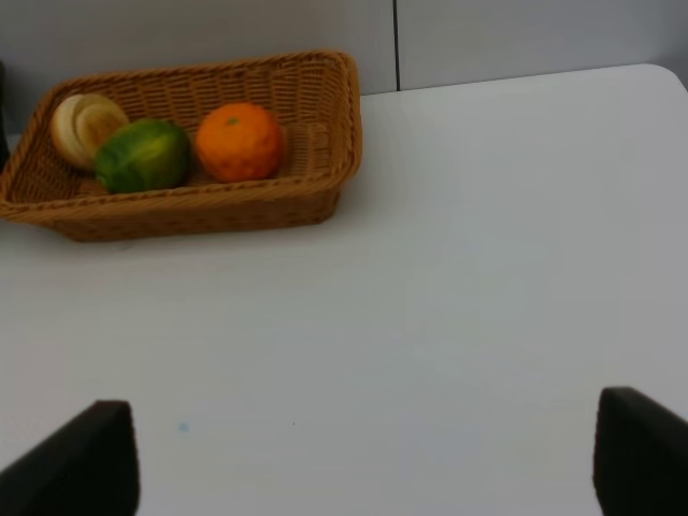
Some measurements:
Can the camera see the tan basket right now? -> yes
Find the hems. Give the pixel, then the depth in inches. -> I can't tell, because I don't see any hems.
